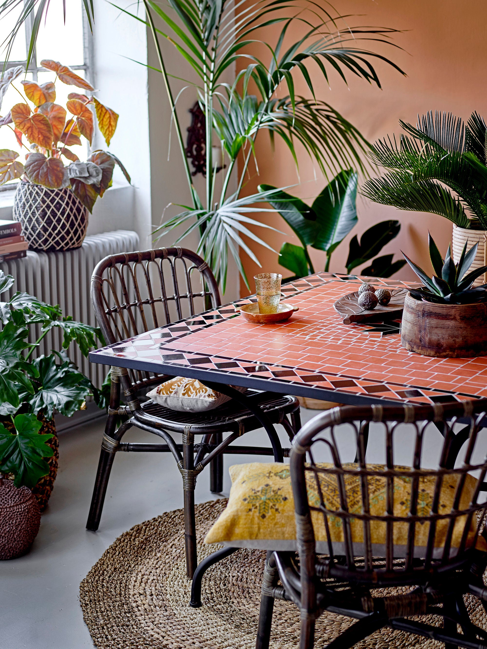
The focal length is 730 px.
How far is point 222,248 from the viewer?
327 centimetres

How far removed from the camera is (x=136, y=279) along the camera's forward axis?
3.20 meters

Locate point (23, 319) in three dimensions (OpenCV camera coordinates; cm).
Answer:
(-75, -2, 247)

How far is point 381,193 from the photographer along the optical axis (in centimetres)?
324

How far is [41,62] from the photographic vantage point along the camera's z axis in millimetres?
3111

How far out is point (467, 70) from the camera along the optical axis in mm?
3605

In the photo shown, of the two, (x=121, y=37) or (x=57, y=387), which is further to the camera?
(x=121, y=37)

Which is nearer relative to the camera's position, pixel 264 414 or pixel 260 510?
pixel 260 510

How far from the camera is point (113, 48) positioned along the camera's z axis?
12.2ft

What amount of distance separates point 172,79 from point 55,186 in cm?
114

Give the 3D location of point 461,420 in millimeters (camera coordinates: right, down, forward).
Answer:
(531, 233, 1770)

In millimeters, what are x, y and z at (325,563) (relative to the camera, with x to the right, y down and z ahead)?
(159, 464, 1412)

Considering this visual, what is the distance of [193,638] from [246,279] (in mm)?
1620

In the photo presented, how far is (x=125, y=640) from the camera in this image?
2.01 metres

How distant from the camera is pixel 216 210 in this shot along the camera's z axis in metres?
3.51

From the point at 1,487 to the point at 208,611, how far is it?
0.82 metres

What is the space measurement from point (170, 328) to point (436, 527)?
42.4 inches

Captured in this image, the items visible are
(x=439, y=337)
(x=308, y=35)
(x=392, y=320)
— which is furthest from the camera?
(x=308, y=35)

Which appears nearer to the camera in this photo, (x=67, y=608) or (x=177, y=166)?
(x=67, y=608)

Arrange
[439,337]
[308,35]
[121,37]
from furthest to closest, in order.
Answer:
1. [121,37]
2. [308,35]
3. [439,337]

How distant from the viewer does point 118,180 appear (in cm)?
390

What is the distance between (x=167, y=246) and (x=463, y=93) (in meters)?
1.76

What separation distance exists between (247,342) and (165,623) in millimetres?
844
